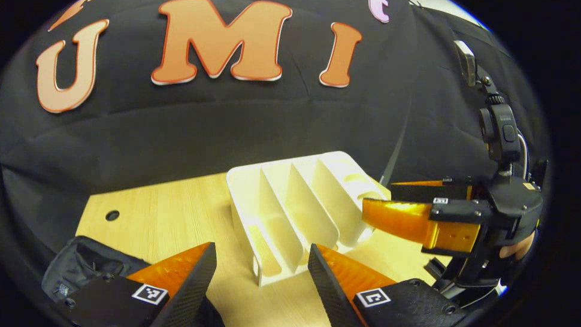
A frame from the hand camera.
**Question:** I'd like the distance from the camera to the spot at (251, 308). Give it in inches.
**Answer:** Somewhere near 11.1 in.

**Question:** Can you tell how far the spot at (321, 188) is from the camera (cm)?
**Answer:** That's 48.9 cm.

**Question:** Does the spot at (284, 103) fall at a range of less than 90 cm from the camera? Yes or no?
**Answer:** yes

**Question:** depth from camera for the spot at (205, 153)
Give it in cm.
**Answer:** About 62.0 cm from the camera.

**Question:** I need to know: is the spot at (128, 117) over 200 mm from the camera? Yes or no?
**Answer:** yes

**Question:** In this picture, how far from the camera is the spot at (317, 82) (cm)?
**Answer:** I'd say 61.6 cm.

